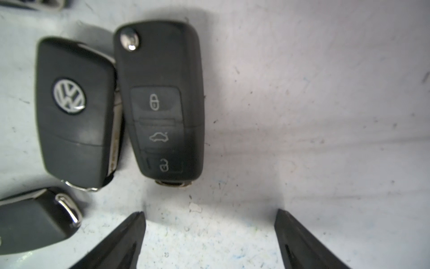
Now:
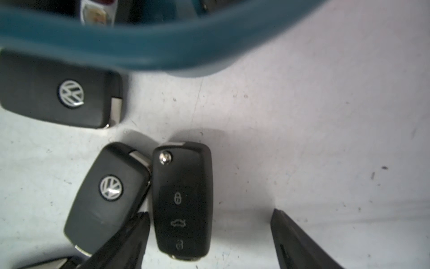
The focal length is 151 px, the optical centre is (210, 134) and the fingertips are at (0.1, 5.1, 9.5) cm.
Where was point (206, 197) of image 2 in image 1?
[193, 99]
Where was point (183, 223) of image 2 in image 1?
[165, 137]
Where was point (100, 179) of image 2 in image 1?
[51, 87]
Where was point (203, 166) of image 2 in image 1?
[187, 51]
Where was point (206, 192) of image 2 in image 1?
[192, 92]
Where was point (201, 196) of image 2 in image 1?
[185, 97]
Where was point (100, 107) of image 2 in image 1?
out of view
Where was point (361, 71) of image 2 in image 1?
out of view
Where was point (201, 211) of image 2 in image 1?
[186, 118]
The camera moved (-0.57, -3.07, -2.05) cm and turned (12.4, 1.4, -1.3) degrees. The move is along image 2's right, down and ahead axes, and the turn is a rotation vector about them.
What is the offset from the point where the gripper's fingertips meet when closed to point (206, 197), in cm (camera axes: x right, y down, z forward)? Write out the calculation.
Match in image 1: (193, 99)
Lens distortion: small, but non-square pixels can throw off triangulation
Depth: about 8.0 cm
Right of the camera: about -0.2 cm
Down from the camera: about 3.1 cm
Offset = (right, down, depth) - fingertips = (-0.2, 3.1, 8.0) - (0.1, 5.1, 9.5) = (-0.3, -2.0, -1.5) cm
If I closed now, would that point be between the fingertips? no
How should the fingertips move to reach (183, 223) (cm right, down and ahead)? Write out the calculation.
Match in image 1: (165, 137)
Lens distortion: small, but non-square pixels can throw off triangulation
Depth: about 8.1 cm
Right of the camera: about -1.4 cm
Down from the camera: about 4.4 cm
Offset = (right, down, depth) - fingertips = (-1.4, 4.4, 8.1) - (0.1, 5.1, 9.5) = (-1.5, -0.7, -1.4) cm
If I closed now, would that point be between the fingertips? maybe
